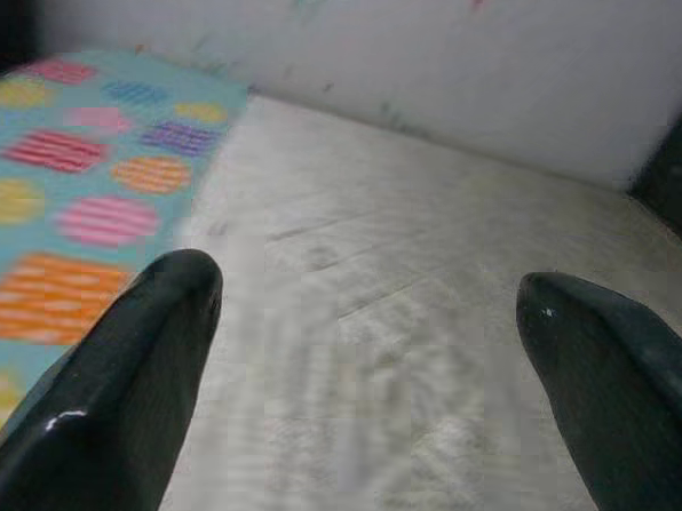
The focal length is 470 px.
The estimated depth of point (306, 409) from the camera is 49.0 centimeters.
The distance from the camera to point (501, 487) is 47.8 centimeters.
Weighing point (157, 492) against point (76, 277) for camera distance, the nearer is point (157, 492).
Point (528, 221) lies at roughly 105.1 centimeters from the camera.
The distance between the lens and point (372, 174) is 101.8 centimeters.
